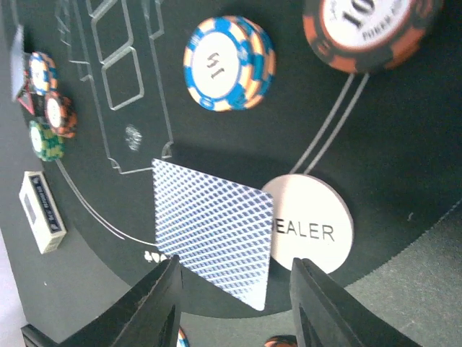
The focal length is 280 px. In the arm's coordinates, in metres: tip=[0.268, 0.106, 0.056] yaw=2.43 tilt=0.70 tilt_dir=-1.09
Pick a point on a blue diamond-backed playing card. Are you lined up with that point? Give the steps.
Blue diamond-backed playing card: at (214, 220)
Going straight down, the gripper lands at: (295, 231)
Error right in the image ≈ -0.040 m
Error up in the image ≈ 0.000 m
Image right, in the arm's axes = (cos(yaw), sin(yaw)) = (cos(2.43), sin(2.43)) = (-0.757, 0.653)
Image up, in the arm's axes = (-sin(yaw), cos(yaw)) = (-0.653, -0.757)
Move = error right × image right + error up × image up = -0.040 × (-0.757, 0.653) + 0.000 × (-0.653, -0.757) = (0.030, -0.026) m
Goal = tip + move = (0.268, 0.106) + (0.030, -0.026) = (0.298, 0.080) m
Length of the move = √(0.030² + (-0.026)²) = 0.040 m
Lined up (within 0.02 m)? 0.040 ≥ 0.02, so no
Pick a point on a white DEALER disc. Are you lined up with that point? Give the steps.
White DEALER disc: at (312, 217)
Going straight down, the gripper lands at: (295, 231)
Error right in the image ≈ 0.008 m
Error up in the image ≈ 0.009 m
Image right, in the arm's axes = (cos(yaw), sin(yaw)) = (cos(2.43), sin(2.43)) = (-0.757, 0.653)
Image up, in the arm's axes = (-sin(yaw), cos(yaw)) = (-0.653, -0.757)
Move = error right × image right + error up × image up = 0.008 × (-0.757, 0.653) + 0.009 × (-0.653, -0.757) = (-0.012, -0.002) m
Goal = tip + move = (0.268, 0.106) + (-0.012, -0.002) = (0.256, 0.104) m
Length of the move = √((-0.012)² + (-0.002)²) = 0.012 m
Lined up (within 0.02 m)? 0.012 < 0.02, so yes
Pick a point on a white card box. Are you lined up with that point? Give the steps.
White card box: at (47, 225)
Going straight down, the gripper lands at: (295, 231)
Error right in the image ≈ -0.315 m
Error up in the image ≈ -0.075 m (measured parallel to the ground, though from here the point appears above the landing spot)
Image right, in the arm's axes = (cos(yaw), sin(yaw)) = (cos(2.43), sin(2.43)) = (-0.757, 0.653)
Image up, in the arm's axes = (-sin(yaw), cos(yaw)) = (-0.653, -0.757)
Move = error right × image right + error up × image up = -0.315 × (-0.757, 0.653) + (-0.075) × (-0.653, -0.757) = (0.287, -0.149) m
Goal = tip + move = (0.268, 0.106) + (0.287, -0.149) = (0.555, -0.043) m
Length of the move = √(0.287² + (-0.149)²) = 0.323 m
Lined up (within 0.02 m)? 0.323 ≥ 0.02, so no
